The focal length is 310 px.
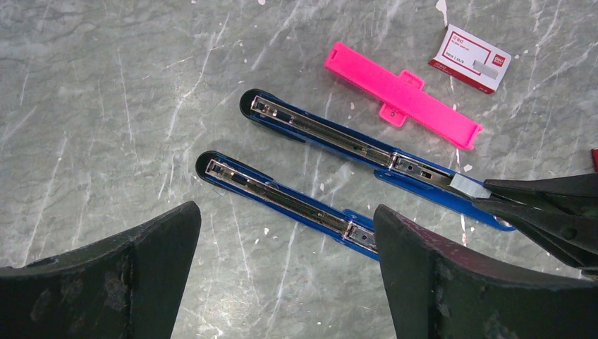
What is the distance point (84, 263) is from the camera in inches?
2.91

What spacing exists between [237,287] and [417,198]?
0.19 meters

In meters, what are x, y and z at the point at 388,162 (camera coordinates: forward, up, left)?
(0.269, 0.008, -0.080)

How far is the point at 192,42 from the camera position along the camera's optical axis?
11.30 inches

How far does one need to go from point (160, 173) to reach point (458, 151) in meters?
0.29

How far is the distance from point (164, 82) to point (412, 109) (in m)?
0.23

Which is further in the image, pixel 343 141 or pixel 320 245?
pixel 320 245

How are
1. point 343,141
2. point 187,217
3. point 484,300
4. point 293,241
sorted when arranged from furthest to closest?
1. point 293,241
2. point 343,141
3. point 187,217
4. point 484,300

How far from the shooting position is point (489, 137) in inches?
11.72

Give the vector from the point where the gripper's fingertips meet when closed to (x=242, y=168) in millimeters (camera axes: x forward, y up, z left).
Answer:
(118, 20, 42)

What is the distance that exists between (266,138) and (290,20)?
116mm

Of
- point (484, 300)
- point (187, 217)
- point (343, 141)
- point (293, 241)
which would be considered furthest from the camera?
point (293, 241)

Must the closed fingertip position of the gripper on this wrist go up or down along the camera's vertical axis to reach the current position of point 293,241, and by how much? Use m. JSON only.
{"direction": "down", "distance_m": 0.049}

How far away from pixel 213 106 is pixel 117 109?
0.09 metres

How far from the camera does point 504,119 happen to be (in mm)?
298

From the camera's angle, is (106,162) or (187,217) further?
(106,162)

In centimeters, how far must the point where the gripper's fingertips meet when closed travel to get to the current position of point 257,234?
14.9

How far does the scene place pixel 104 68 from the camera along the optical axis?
284 millimetres

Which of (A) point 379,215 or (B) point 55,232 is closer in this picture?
(A) point 379,215

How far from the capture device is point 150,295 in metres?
0.10

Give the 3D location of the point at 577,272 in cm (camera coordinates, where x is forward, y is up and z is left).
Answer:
(30.1, -10.0, -27.9)

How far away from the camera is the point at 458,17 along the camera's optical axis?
11.70 inches

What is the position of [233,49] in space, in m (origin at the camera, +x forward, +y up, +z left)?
(0.289, 0.116, 0.061)

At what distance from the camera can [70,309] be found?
6.5 cm

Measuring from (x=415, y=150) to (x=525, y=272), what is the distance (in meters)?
0.24

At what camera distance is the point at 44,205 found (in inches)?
11.07

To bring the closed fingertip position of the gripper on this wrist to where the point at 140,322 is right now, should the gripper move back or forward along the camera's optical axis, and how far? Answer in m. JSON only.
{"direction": "back", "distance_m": 0.056}
